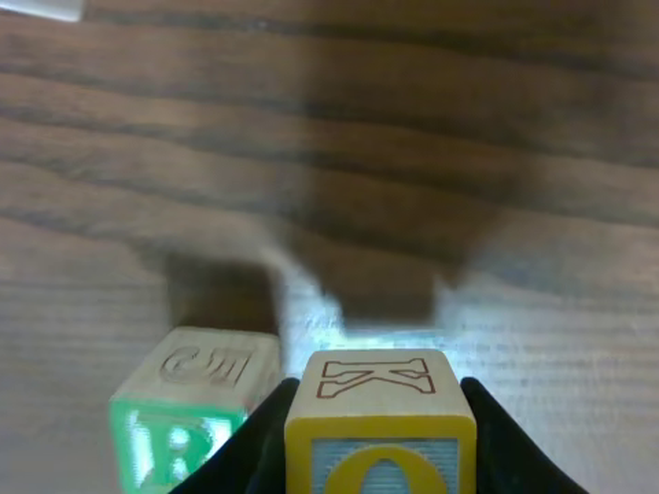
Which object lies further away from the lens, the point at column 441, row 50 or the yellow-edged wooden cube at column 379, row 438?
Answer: The point at column 441, row 50
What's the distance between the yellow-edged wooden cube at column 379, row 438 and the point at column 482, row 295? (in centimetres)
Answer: 5.3 centimetres
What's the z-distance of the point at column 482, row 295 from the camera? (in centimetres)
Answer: 11.0 centimetres
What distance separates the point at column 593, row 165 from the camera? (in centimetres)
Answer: 9.6 centimetres
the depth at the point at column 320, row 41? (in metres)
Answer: 0.096 metres
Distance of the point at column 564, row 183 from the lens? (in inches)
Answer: 3.9 inches
